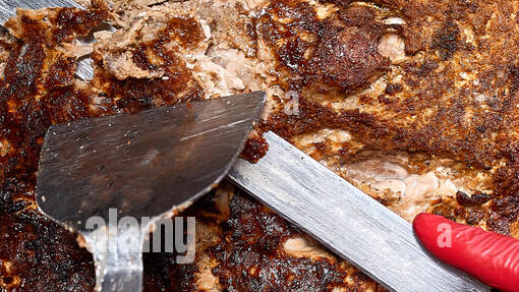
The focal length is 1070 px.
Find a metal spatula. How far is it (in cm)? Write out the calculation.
Location: (135, 184)
Opposite edges: (85, 245), (254, 92)
Apparent size = √((254 − 85)² + (245 − 92)²) = 228 px
True size ≈ 9.0 cm
Distance from the camera = focal length × true size / apparent size = 1070 × 9.0 / 228 = 42.2 cm
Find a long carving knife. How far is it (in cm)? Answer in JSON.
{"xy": [377, 241], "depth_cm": 43.7}
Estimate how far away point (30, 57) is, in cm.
46.0
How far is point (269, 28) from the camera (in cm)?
44.2
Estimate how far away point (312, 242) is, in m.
0.45
